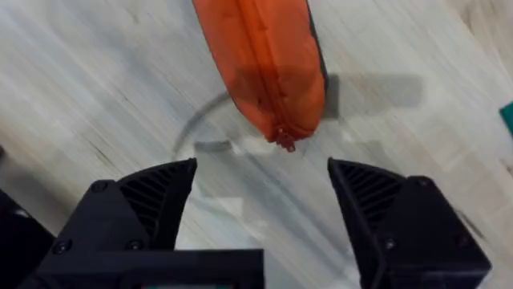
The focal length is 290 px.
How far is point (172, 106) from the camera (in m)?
0.289
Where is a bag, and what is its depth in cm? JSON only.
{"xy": [259, 31], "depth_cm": 18.2}
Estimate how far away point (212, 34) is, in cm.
20.8
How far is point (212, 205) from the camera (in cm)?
31.3
